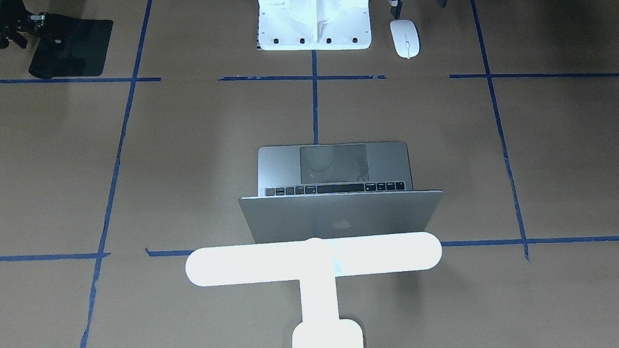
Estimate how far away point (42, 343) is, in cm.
75.0
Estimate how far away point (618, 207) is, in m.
0.895
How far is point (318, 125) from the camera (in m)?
0.949
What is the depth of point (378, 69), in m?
1.017
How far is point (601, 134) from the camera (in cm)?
97.0
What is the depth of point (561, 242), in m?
0.861
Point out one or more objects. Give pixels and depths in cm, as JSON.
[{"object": "black mouse pad", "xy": [68, 46], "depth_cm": 100.2}, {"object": "grey laptop", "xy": [314, 190], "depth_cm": 87.3}, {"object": "white computer mouse", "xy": [405, 34], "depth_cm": 102.7}, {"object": "blue tape line", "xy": [315, 105], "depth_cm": 96.5}]
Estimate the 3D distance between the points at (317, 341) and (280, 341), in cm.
35.7
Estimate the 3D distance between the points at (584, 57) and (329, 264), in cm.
93.1
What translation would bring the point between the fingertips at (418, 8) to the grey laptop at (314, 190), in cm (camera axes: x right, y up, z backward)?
-18.8, -31.4, -10.3
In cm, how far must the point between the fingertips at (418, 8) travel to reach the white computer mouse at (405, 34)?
26.3
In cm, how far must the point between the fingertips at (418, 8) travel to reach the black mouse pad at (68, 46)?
79.0
